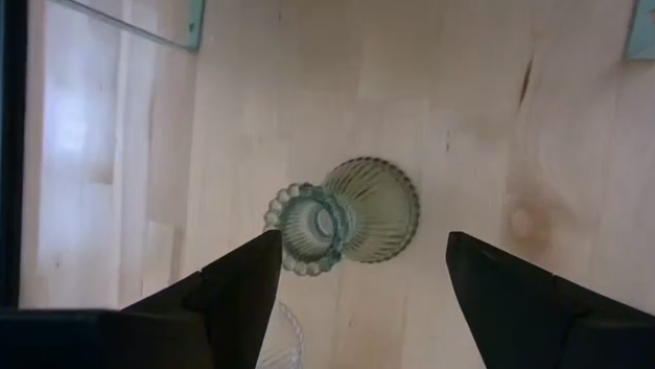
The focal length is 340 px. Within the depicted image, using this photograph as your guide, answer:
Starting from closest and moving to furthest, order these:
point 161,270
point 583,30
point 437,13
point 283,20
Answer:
point 583,30
point 437,13
point 283,20
point 161,270

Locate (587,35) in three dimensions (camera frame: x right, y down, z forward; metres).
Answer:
(0.138, -0.079, 0.175)

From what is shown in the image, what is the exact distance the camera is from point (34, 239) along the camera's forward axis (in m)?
0.366

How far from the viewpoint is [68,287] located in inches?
13.66

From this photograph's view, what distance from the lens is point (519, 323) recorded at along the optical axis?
0.070 meters

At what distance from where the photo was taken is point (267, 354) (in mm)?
255

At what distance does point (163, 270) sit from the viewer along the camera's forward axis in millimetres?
295

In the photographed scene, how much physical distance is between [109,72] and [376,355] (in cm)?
33.6

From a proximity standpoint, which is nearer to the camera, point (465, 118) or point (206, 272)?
point (206, 272)

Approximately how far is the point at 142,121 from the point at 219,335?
0.290 meters

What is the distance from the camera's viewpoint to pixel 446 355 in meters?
0.206

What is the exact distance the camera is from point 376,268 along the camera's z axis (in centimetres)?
22.2

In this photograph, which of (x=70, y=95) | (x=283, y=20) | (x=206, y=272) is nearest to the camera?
(x=206, y=272)

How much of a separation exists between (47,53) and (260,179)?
0.289m

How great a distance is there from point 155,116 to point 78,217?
14.2cm

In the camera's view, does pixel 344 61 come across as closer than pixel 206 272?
No

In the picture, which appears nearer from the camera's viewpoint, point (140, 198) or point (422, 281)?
point (422, 281)

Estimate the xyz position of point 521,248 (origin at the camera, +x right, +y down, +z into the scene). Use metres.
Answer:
(0.110, 0.036, 0.189)

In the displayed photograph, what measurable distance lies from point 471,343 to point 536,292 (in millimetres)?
160

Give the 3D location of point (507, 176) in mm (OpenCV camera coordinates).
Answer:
(103, -5, 191)

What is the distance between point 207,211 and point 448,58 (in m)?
0.209

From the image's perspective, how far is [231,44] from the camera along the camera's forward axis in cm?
26.3

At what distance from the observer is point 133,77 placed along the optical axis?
304mm
